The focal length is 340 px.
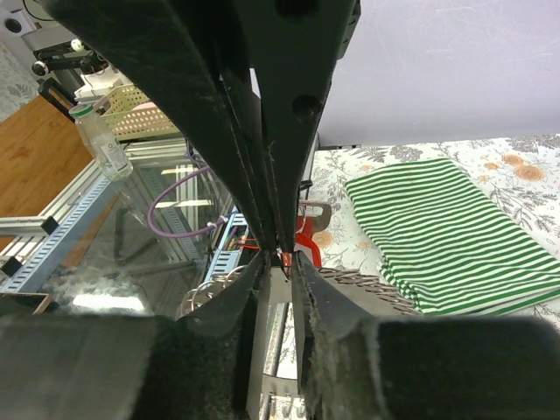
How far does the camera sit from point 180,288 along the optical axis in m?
0.507

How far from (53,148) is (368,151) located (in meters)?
1.969

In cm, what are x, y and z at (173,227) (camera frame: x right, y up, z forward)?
(-19.7, -2.5, 61.8)

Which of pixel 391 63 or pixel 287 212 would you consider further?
pixel 391 63

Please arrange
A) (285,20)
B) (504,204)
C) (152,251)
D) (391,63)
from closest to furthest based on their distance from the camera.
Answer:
1. (285,20)
2. (504,204)
3. (152,251)
4. (391,63)

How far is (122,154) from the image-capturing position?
0.762 m

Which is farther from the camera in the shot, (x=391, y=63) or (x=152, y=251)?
(x=391, y=63)

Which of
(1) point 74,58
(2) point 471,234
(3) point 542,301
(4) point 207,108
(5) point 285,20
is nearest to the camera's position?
(5) point 285,20

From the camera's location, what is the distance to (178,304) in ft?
1.591

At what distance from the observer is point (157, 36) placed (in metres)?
0.062

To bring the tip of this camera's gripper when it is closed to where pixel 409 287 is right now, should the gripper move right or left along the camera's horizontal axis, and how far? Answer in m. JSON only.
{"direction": "right", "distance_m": 0.153}

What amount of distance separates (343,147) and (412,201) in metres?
0.247

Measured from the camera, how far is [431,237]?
47.2 centimetres

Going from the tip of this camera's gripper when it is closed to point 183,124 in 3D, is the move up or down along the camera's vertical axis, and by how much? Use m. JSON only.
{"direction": "up", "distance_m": 0.042}

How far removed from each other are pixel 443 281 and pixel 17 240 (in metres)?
0.776

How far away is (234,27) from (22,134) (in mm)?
2219

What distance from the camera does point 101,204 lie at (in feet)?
2.384

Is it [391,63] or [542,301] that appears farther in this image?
[391,63]

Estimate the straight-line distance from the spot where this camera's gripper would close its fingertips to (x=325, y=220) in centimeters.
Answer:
40.0

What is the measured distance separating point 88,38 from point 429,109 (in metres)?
0.729

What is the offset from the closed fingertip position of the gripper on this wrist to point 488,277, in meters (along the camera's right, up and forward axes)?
(0.249, -0.059, 0.260)

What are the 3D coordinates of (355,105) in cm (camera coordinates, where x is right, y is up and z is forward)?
(15.0, 22.5, 70.8)

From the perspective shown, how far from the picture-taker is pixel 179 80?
0.075 meters

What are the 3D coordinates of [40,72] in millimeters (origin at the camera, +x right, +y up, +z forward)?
(-864, 505, 1206)

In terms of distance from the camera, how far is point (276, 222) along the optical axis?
0.434 ft

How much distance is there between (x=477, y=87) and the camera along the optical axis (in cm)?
64.1
